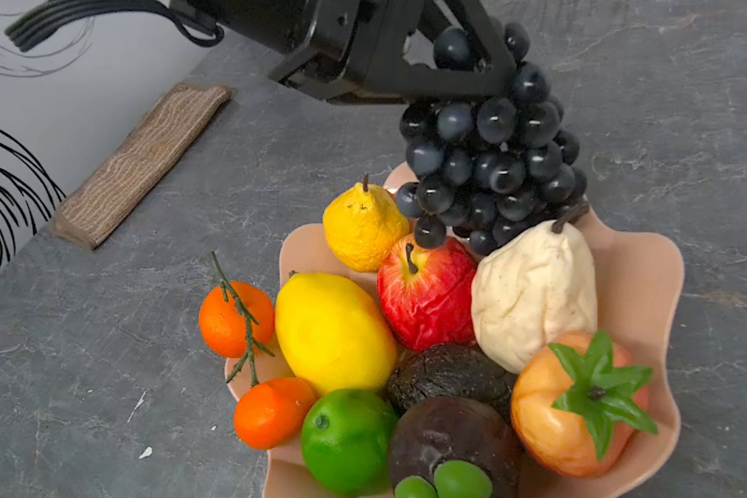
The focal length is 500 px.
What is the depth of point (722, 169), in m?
0.349
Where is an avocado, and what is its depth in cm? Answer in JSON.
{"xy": [453, 370], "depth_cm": 26.0}
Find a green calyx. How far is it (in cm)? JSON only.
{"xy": [605, 386], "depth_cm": 19.3}
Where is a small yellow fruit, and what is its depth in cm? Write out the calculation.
Location: (364, 223)
Opposite edges: (336, 198), (388, 250)
Size in the image = sqrt((388 - 336)^2 + (250 - 198)^2) = 74 px
Actual size ≈ 4.6 cm
Depth = focal length * actual size / size in the image = 500 * 4.6 / 74 = 31.1 cm
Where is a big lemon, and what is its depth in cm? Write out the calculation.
Location: (335, 336)
Opposite edges: (278, 337), (388, 328)
Size in the image = sqrt((388 - 278)^2 + (337 - 328)^2) = 110 px
Actual size ≈ 6.3 cm
Depth = focal length * actual size / size in the image = 500 * 6.3 / 110 = 28.6 cm
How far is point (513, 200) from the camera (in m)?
0.246
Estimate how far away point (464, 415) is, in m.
0.213
